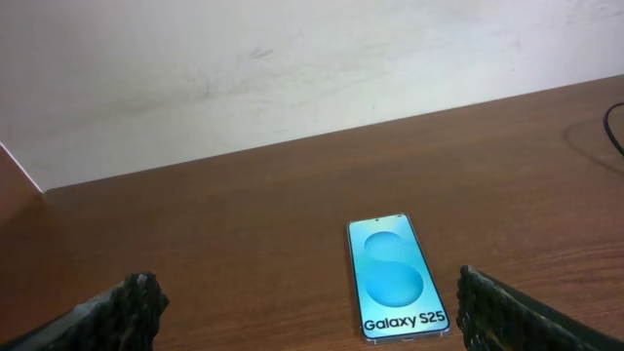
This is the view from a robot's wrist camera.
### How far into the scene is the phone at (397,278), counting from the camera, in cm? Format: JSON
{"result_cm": 29.1}

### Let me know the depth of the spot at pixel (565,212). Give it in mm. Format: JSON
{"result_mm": 329}

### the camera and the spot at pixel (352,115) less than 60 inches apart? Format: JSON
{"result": true}

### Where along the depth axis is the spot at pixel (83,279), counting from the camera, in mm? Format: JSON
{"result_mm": 386}

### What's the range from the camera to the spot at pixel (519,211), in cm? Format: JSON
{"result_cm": 34.4}

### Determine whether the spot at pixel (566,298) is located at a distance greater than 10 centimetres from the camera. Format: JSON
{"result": true}

